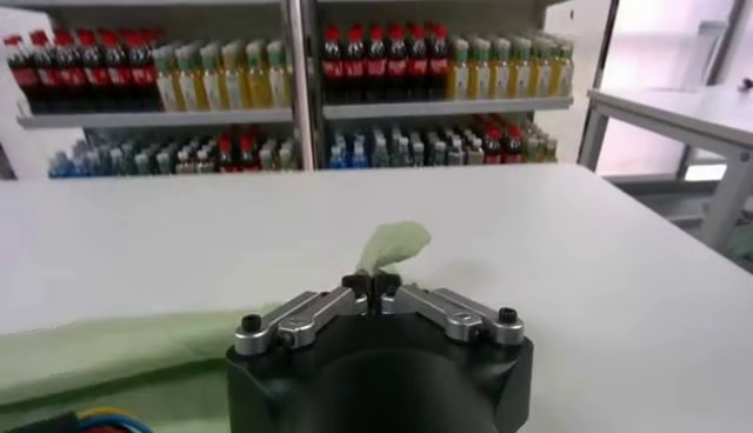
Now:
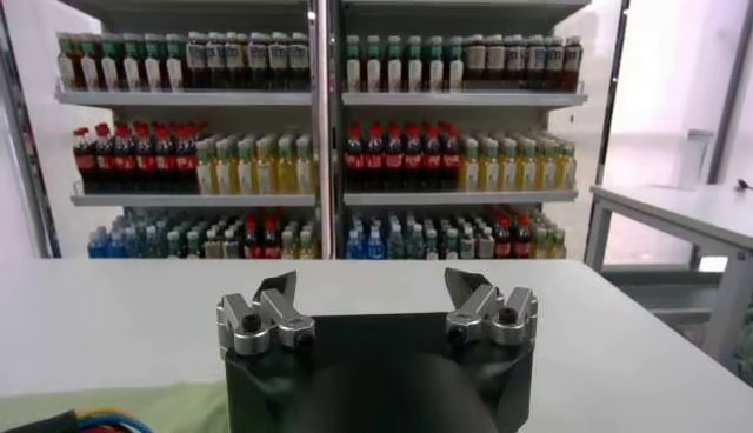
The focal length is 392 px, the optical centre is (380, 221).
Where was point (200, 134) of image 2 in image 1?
[156, 42]
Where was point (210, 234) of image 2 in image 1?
[181, 156]
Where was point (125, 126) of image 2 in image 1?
[66, 34]
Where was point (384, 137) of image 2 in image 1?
[364, 40]
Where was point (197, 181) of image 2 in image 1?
[159, 97]
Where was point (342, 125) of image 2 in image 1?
[318, 27]
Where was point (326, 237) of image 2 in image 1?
[307, 154]
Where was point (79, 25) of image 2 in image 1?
out of view
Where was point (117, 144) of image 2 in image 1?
[59, 55]
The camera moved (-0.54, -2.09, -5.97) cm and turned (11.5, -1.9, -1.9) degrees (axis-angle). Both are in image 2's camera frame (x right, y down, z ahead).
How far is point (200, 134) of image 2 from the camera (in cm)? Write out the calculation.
Match in image 1: (156, 42)
Lens distortion: small
Without the rotation = (156, 42) rotated by (-11.5, 1.9, 1.9) degrees = (191, 126)
Shift in x = 191 − 200 = -9 px, too small to triangulate
Depth ≈ 151.0 cm
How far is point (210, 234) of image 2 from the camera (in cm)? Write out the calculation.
Match in image 1: (181, 156)
Lens distortion: small
Without the rotation = (181, 156) rotated by (-11.5, 1.9, 1.9) degrees = (201, 230)
Shift in x = 201 − 210 = -9 px, too small to triangulate
Depth ≈ 147.2 cm
